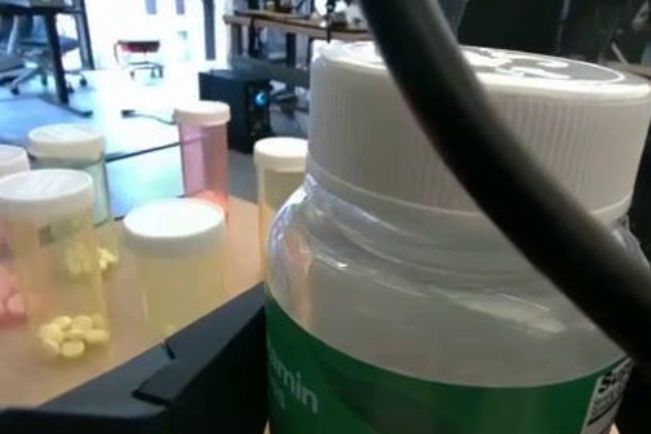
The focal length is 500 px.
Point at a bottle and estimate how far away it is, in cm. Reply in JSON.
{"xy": [40, 197], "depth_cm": 14.7}
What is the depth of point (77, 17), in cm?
400.4
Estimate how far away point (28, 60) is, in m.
3.86
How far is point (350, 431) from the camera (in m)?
0.07
